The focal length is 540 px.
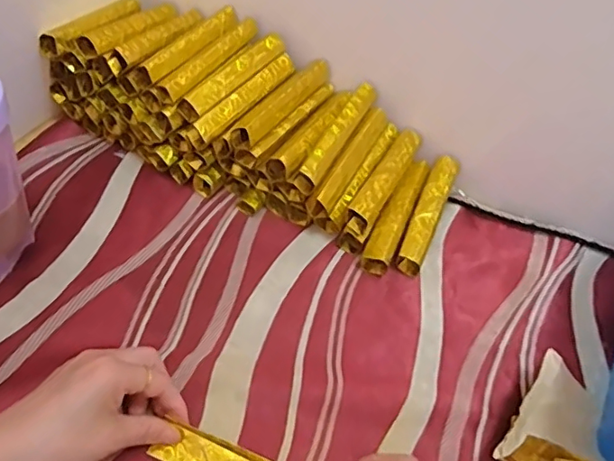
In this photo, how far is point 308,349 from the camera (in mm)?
414

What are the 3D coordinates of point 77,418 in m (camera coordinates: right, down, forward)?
(-0.130, 0.107, 0.291)

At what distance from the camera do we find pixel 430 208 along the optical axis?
49.9 centimetres

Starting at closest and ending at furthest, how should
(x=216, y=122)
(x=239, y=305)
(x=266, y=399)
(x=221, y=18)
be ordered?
(x=266, y=399), (x=239, y=305), (x=216, y=122), (x=221, y=18)

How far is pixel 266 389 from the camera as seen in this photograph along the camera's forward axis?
382 mm

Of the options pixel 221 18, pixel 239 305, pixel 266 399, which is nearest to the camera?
pixel 266 399

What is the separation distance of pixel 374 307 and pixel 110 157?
287 mm

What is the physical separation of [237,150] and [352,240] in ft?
0.43

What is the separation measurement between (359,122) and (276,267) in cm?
15.9

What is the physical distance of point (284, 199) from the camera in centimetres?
48.9

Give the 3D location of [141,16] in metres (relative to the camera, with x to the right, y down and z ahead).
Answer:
(-0.167, -0.214, 0.531)

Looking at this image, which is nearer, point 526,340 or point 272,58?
point 526,340

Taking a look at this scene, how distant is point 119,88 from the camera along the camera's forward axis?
48.6 cm

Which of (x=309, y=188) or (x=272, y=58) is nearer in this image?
(x=309, y=188)

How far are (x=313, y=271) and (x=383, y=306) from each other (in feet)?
0.21

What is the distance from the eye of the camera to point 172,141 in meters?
0.49

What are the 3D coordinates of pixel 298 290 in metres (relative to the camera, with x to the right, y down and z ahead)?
(-0.008, 0.049, 0.452)

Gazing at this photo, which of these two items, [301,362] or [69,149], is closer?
[301,362]

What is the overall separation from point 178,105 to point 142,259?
13.9 centimetres

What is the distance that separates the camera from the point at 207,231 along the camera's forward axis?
0.47 metres

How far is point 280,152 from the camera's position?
472mm

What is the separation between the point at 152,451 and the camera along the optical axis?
1.109 ft
